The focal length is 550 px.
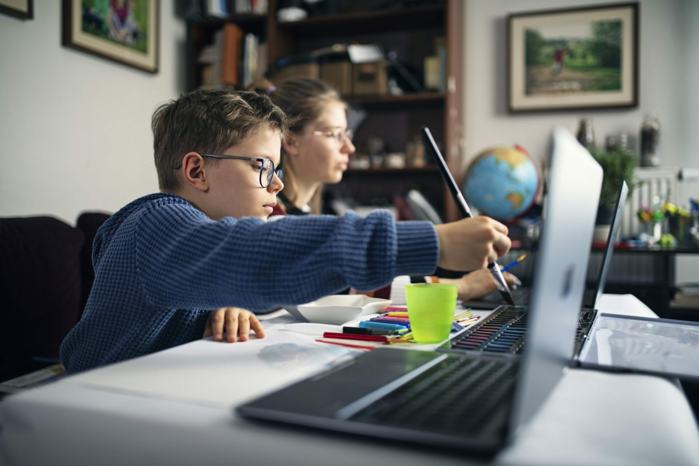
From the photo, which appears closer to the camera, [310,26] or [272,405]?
[272,405]

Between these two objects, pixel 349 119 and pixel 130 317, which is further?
pixel 349 119

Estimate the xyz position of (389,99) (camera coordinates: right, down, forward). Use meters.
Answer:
(0.20, -0.65, 2.68)

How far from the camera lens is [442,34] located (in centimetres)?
287

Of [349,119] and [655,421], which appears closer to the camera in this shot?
[655,421]

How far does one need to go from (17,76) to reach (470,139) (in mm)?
2074

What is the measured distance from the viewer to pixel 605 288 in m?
2.35

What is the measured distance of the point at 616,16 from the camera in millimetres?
2691

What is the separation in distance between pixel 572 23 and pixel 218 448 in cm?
292

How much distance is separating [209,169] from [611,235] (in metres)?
0.71

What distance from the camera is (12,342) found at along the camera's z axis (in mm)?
1369

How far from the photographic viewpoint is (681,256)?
2.66 metres

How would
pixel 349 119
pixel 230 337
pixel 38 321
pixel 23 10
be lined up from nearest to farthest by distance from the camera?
pixel 230 337 < pixel 38 321 < pixel 23 10 < pixel 349 119

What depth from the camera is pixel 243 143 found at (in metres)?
0.91

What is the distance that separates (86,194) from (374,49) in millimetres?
1475

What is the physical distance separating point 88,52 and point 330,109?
1214 millimetres

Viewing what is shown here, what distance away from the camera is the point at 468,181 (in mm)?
2457

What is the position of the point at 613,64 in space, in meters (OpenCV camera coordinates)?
(1.31, -0.83, 2.71)

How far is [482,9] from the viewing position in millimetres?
2902

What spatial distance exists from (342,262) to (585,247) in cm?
24

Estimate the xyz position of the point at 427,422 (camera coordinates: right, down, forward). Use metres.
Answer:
(0.06, 0.13, 0.39)

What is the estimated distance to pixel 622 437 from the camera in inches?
15.5

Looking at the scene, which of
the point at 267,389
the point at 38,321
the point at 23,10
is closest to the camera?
the point at 267,389
